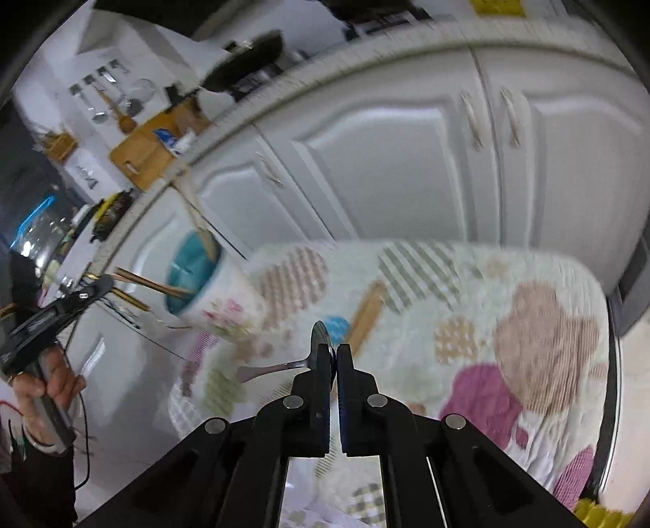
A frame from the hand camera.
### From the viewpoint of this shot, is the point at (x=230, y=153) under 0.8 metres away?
yes

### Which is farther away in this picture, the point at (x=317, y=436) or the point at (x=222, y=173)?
the point at (x=222, y=173)

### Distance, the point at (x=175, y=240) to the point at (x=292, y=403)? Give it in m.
0.838 metres

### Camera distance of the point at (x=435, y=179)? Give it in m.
0.420 metres

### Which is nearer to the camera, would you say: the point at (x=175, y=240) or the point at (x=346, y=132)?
the point at (x=346, y=132)

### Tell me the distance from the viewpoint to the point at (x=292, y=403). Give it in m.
0.076 metres

